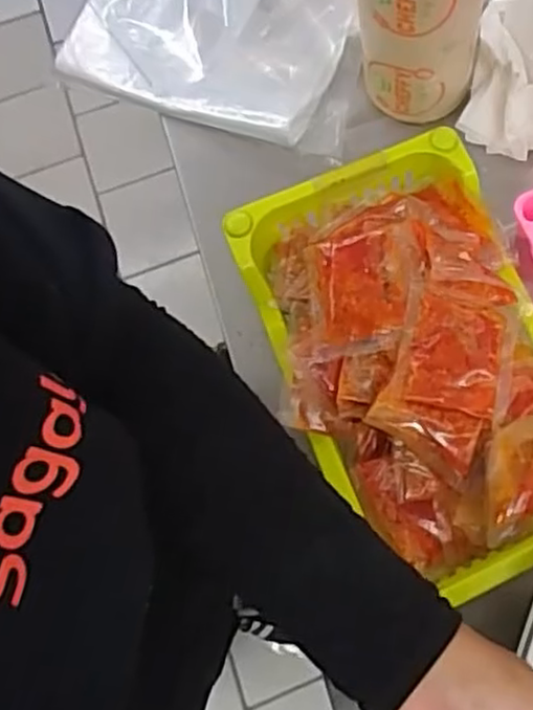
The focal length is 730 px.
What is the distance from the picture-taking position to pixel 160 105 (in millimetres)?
623

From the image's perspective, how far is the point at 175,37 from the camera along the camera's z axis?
2.023ft

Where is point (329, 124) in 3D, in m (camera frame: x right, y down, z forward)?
(0.052, -0.191, 0.578)

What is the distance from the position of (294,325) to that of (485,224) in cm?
16.1

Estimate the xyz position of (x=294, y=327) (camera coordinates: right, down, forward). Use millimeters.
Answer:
(23, -23, 540)

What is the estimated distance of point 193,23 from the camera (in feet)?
2.060

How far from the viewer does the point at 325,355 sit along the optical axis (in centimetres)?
51.1

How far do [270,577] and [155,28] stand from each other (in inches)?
18.43

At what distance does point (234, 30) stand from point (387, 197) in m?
0.213

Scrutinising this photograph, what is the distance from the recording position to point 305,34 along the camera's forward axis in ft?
1.907

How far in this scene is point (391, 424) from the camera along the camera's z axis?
19.30 inches

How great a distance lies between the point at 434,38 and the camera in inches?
18.61

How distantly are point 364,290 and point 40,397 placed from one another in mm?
289

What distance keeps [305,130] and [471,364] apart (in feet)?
0.790

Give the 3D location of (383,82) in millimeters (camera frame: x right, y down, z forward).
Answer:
(92, -217, 544)

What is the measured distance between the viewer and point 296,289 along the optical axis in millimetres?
539

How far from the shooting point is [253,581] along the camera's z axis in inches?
15.32

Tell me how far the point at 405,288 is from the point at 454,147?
11.5 centimetres
